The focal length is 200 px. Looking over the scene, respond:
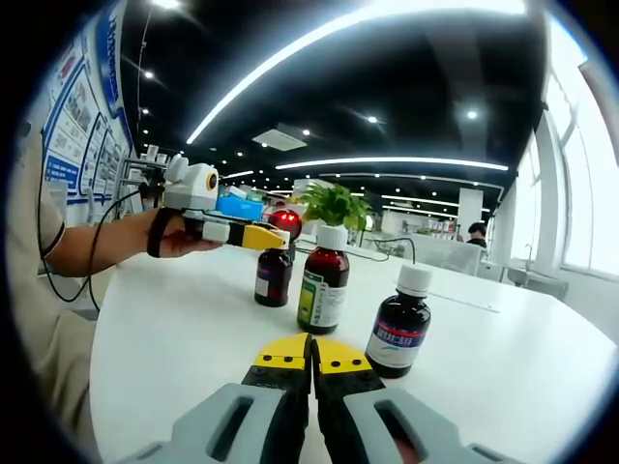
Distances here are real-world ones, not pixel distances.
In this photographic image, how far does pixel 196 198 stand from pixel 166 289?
13.4 cm

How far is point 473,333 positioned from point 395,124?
3.504 metres

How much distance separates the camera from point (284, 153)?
468.9 cm

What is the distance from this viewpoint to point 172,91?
217.7 cm

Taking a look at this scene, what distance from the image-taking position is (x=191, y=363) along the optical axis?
0.372 ft

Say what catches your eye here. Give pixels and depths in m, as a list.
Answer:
- short bottle (398, 327): 0.135 m
- plant (333, 203): 0.922 m
- tall bottle (324, 285): 0.196 m
- white counter (174, 338): 0.134 m

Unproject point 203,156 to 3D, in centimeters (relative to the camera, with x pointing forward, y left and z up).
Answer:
(486.5, 329.8, 234.4)

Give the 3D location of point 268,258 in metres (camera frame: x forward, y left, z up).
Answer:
(0.258, 0.065, -0.027)

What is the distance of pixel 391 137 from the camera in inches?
128.93

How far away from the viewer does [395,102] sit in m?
2.354

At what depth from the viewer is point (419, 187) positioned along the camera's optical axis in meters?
4.794

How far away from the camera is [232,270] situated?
0.376m

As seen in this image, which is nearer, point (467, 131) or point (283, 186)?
point (467, 131)

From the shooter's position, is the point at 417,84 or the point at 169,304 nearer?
the point at 169,304

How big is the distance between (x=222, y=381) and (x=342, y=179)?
538.0 centimetres

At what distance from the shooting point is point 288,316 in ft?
0.781

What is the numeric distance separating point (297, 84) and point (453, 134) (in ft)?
8.636

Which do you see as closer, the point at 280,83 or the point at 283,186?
the point at 280,83
